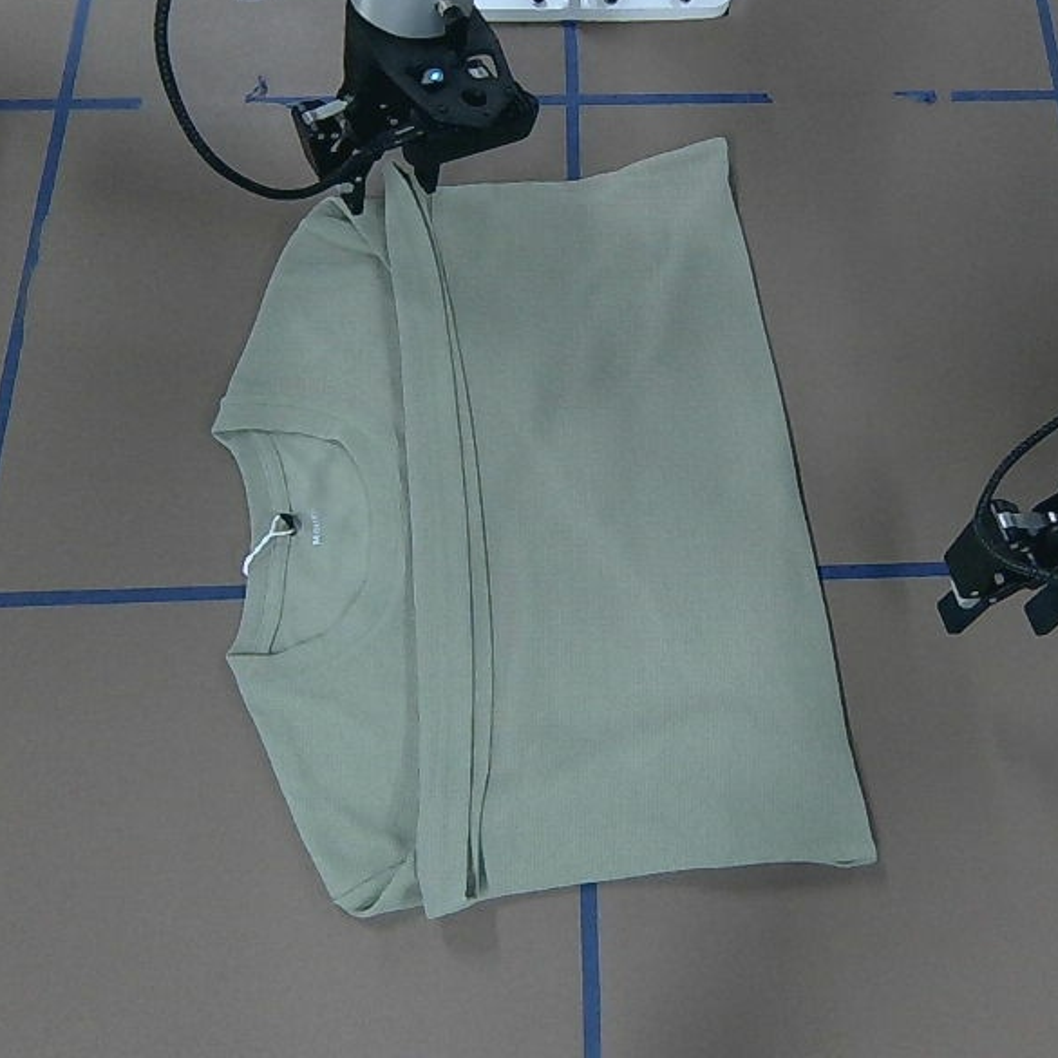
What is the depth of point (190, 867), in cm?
75.2
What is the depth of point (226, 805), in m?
0.766
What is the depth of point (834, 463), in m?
0.880
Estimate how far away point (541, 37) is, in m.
1.023
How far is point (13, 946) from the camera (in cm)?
72.6
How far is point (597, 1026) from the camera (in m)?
0.723
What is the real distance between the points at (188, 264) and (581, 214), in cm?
29.1
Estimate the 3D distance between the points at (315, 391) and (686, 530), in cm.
27.9
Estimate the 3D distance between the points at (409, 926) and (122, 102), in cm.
65.5
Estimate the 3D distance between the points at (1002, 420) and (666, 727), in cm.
32.6
